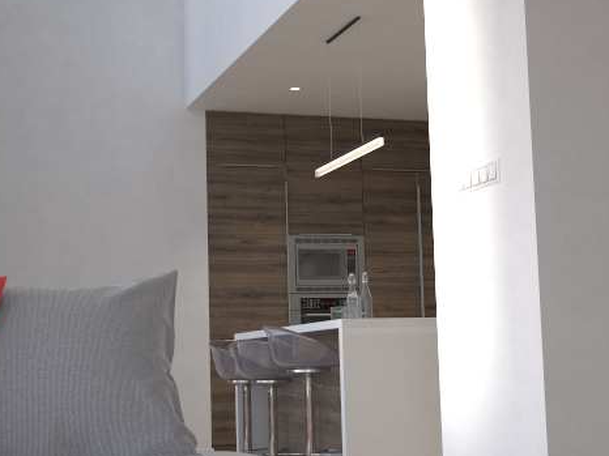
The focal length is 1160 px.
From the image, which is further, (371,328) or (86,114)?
(86,114)

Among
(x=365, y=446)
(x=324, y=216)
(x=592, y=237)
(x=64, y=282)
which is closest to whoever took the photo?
(x=592, y=237)

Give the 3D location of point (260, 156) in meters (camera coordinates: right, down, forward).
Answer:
(-0.32, -0.52, 8.46)

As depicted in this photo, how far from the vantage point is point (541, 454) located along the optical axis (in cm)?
359

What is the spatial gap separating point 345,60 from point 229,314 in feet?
7.01

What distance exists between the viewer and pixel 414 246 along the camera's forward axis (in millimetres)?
8771

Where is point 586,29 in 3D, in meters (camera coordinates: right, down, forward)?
(0.92, -0.65, 3.79)

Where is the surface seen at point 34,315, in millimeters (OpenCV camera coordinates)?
(-539, 175, 2323)

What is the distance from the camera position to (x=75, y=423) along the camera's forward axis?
2219 mm

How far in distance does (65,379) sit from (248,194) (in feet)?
20.3

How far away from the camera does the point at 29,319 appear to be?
2.31m

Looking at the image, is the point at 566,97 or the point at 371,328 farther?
the point at 371,328

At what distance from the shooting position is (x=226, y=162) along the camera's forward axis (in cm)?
837

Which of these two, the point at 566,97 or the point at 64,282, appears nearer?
the point at 566,97

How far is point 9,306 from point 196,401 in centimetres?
584

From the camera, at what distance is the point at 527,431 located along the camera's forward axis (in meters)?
3.67

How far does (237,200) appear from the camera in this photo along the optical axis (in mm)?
8359

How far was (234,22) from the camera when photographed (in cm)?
707

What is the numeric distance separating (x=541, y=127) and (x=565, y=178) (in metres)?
0.18

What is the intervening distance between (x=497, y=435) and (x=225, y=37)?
4.06m

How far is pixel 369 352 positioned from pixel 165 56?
3751 mm

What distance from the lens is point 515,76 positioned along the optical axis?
12.4 feet

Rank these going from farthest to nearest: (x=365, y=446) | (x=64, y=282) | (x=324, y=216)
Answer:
(x=324, y=216), (x=64, y=282), (x=365, y=446)
